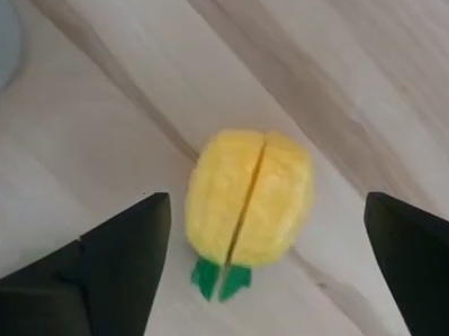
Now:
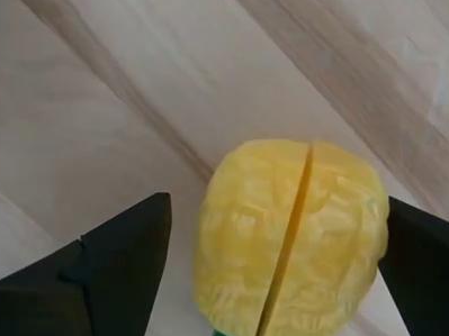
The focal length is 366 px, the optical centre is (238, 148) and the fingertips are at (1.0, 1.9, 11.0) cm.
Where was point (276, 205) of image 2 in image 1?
[242, 173]
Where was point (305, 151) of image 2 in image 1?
[261, 138]
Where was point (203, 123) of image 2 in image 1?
[185, 113]
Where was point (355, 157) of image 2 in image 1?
[295, 143]
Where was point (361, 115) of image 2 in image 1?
[301, 111]
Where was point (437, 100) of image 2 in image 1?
[358, 103]
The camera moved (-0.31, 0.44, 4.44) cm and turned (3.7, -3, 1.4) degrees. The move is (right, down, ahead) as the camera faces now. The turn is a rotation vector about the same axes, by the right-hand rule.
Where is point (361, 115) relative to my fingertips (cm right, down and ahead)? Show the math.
Match in image 1: (301, 111)
Lens distortion: small
Corrected for the turn = (301, 111) rotated by (-3.7, 3, -1.4) degrees = (320, 133)
Shift in x = 320 − 361 = -41 px
Pixels from centre = 320 − 238 = 82 px
Depth = (focal length × move right − pixels from centre × move ahead) / shift = (366 × (-0.31) − 82 × 4.44) / (-41) = (-113.46 − 364.08) / (-41) = -477.54 / (-41) = 11.6 cm
Right of the camera = (x − centre x) × depth / focal length = (361 − 238) × 11.6 / 366 = 3.9 cm
Down from the camera = (y − centre y) × depth / focal length = (115 − 148) × 11.6 / 366 = -1.0 cm
Offset = (right, down, depth) − fingertips = (3.9, -1.0, 11.6) − (1.0, 1.9, 11.0) = (2.9, -2.9, 0.6) cm
If I closed now, would that point be between the fingertips? no
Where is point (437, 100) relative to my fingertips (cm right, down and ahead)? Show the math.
Match in image 1: (358, 103)
Lens distortion: small
Corrected for the turn = (358, 103) rotated by (-3.7, 3, -1.4) degrees = (378, 123)
Shift in x = 378 − 437 = -59 px
Pixels from centre = 378 − 238 = 140 px
Depth = (focal length × move right − pixels from centre × move ahead) / shift = (366 × (-0.31) − 140 × 4.44) / (-59) = (-113.46 − 621.6) / (-59) = -735.06 / (-59) = 12.5 cm
Right of the camera = (x − centre x) × depth / focal length = (437 − 238) × 12.5 / 366 = 6.8 cm
Down from the camera = (y − centre y) × depth / focal length = (100 − 148) × 12.5 / 366 = -1.6 cm
Offset = (right, down, depth) − fingertips = (6.8, -1.6, 12.5) − (1.0, 1.9, 11.0) = (5.8, -3.5, 1.5) cm
If I closed now, would that point be between the fingertips? no
